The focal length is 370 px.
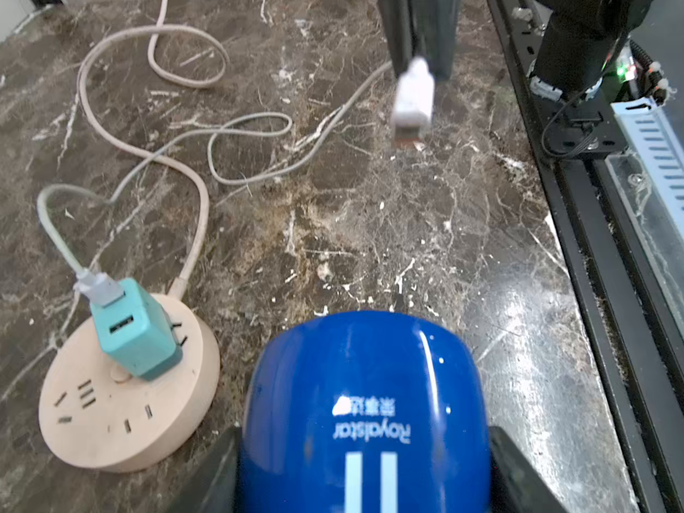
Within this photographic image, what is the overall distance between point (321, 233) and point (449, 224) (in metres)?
0.109

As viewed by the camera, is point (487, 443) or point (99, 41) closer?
point (487, 443)

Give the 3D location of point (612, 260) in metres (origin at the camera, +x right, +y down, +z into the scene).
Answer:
(0.210, 0.003, 0.272)

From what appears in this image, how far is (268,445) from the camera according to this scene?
0.079m

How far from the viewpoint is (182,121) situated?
41.3 cm

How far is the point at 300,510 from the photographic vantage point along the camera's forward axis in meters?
0.072

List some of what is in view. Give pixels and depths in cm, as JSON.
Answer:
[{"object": "electric shaver", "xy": [364, 420], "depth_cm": 7.4}]

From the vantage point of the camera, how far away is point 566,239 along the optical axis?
0.287 metres

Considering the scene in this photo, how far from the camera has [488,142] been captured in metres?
0.347

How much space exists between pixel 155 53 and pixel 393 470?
0.574 m

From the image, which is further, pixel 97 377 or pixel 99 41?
pixel 99 41

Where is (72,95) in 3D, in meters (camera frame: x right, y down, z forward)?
(-0.329, -0.186, 0.462)

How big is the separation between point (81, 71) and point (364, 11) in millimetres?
377

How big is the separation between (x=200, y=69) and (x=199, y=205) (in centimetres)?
21.6

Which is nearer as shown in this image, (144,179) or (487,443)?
(487,443)

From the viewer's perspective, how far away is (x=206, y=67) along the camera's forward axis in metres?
0.463

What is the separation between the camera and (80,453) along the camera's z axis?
8.84 inches

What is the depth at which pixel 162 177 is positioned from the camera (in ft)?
1.220
